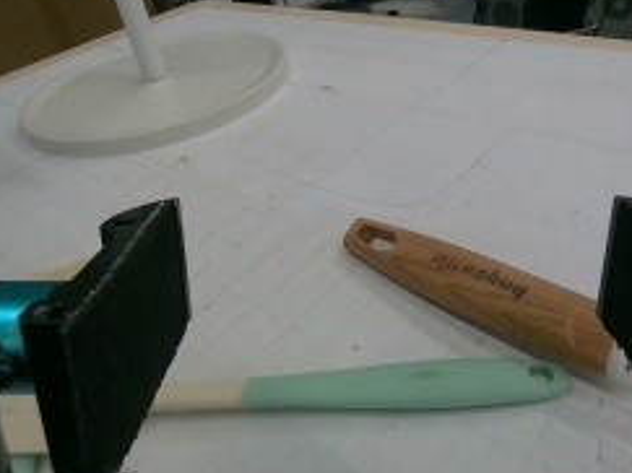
How much jaw opening does the mint-green utensil handle near <438, 385> require? (in inches)
-> 0.5 in
Sanity check: how long is the mint-green utensil handle near <438, 385> really?
[1] 8.7 in [2] 4.1 in [3] 2.0 in
-> 2
At what distance from the camera does the mint-green utensil handle near <438, 385> appear?
[1] 10.3 in [2] 7.1 in [3] 4.8 in
-> 2
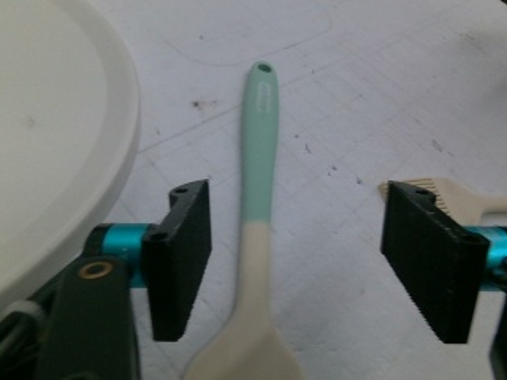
How much jaw opening does the mint-green handle near <259, 113> require? (in inches)
-> 0.6 in
At what distance from the camera does the spatula near <246, 353> appear?
[1] 4.4 in [2] 2.3 in
-> 1
